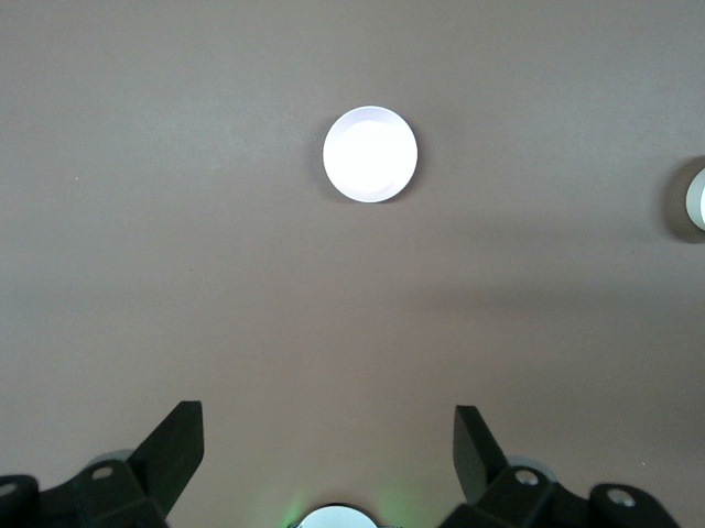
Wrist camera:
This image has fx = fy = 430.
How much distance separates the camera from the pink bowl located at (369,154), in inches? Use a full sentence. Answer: The camera sees the pink bowl located at (369,154) at a depth of 23.0 inches.
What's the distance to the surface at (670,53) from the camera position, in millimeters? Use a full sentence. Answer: Along the camera's viewing axis, the surface at (670,53) is 541 millimeters out.
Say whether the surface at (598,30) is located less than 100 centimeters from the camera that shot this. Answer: Yes.
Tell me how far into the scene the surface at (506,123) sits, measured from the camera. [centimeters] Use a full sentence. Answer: The surface at (506,123) lies at roughly 56.9 centimeters from the camera.
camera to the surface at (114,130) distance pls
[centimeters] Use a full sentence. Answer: The surface at (114,130) appears at a camera distance of 59.4 centimeters.
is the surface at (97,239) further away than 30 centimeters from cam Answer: Yes.
